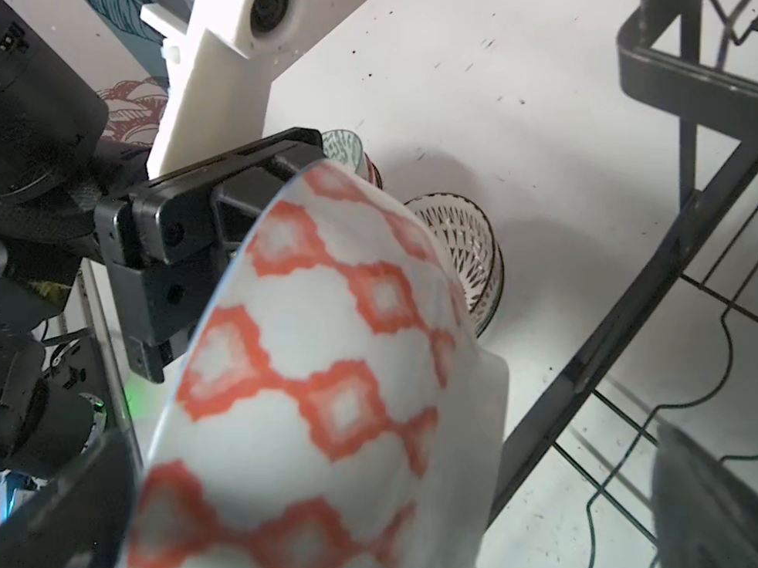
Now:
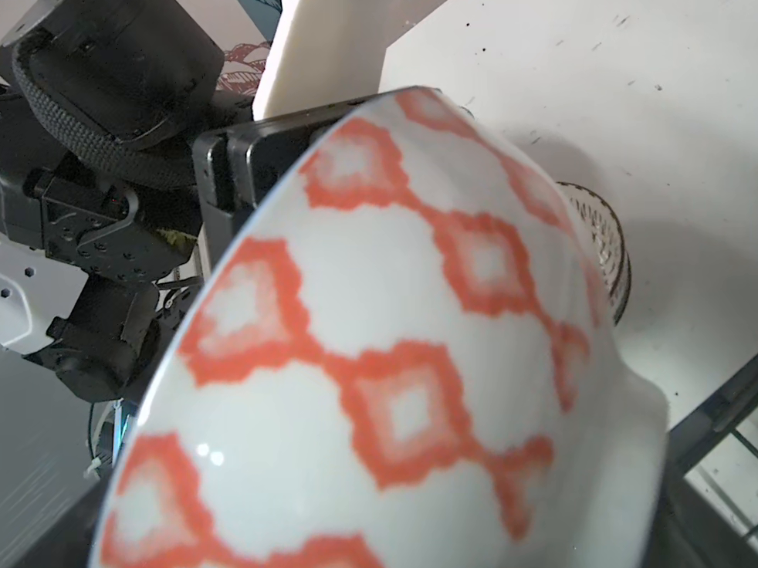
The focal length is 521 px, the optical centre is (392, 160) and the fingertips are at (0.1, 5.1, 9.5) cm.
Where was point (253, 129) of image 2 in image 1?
[155, 190]
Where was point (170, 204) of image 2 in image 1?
[46, 255]
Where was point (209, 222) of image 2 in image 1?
[118, 279]
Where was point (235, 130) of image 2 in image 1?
[137, 193]
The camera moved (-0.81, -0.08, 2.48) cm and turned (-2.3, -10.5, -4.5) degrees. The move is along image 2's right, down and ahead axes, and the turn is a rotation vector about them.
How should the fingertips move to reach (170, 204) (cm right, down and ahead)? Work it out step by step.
In image 1: (46, 255)
Lens distortion: small
With the camera's turn undone = (46, 255) rotated by (2.3, 10.5, 4.5) degrees = (166, 204)
Parallax in x = 166 - 170 = -4 px, too small to triangulate
Estimated depth ≈ 25.0 cm
Right of the camera = (x - centre x) · depth / focal length = (170 - 392) · 25.0 / 521 = -10.7 cm
Down from the camera = (y - centre y) · depth / focal length = (204 - 160) · 25.0 / 521 = 2.1 cm
From the fingertips = (right, down, depth) - fingertips = (-10.7, 2.1, 25.0) - (0.1, 5.1, 9.5) = (-10.8, -3.0, 15.5) cm
Between the fingers? no
